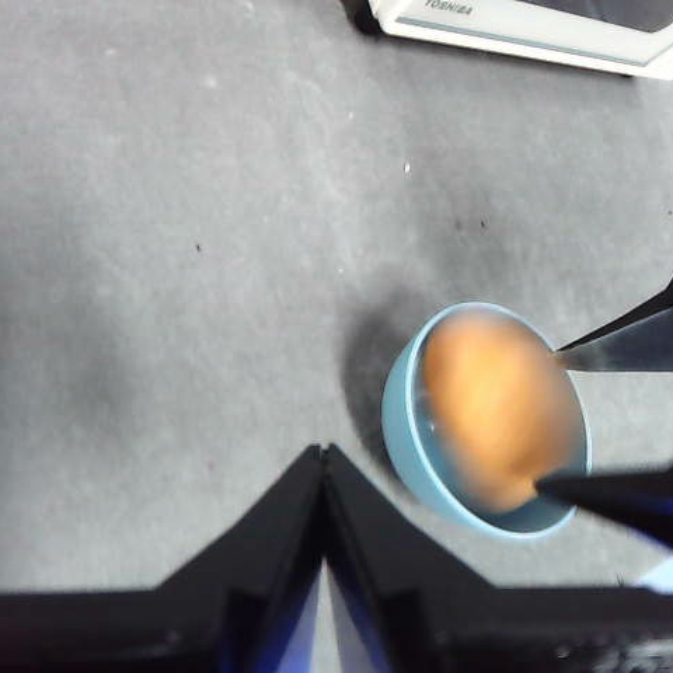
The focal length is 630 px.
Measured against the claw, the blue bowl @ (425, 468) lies right.
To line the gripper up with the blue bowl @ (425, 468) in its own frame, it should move 0.047 metres to the right and 0.089 metres down.
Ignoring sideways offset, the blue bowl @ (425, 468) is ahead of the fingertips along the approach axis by 0.149 metres.
